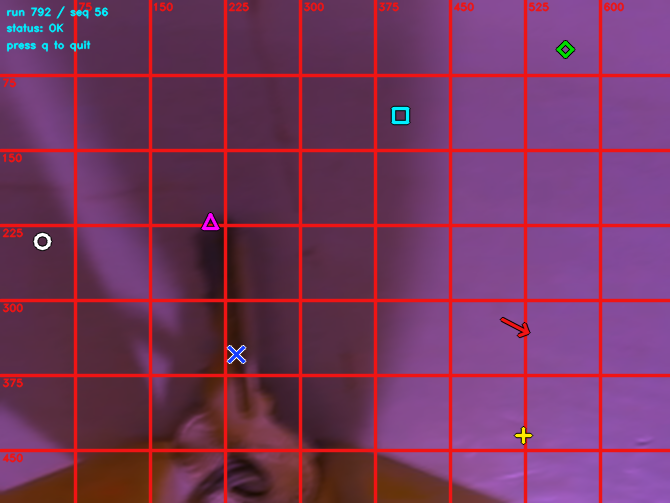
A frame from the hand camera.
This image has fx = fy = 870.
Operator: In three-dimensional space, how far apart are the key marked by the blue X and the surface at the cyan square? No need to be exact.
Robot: 27 millimetres
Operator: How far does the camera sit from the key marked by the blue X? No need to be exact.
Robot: 83 millimetres
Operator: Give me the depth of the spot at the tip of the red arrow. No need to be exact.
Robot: 86 millimetres
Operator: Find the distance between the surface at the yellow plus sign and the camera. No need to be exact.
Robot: 92 millimetres
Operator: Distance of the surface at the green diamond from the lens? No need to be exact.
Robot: 73 millimetres
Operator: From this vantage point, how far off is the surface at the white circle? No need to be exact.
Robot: 79 millimetres
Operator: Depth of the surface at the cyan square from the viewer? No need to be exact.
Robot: 75 millimetres
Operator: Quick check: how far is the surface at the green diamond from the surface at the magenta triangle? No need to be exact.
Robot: 34 millimetres
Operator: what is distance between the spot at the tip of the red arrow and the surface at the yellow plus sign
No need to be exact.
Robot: 13 millimetres
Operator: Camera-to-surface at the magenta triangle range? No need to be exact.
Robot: 79 millimetres
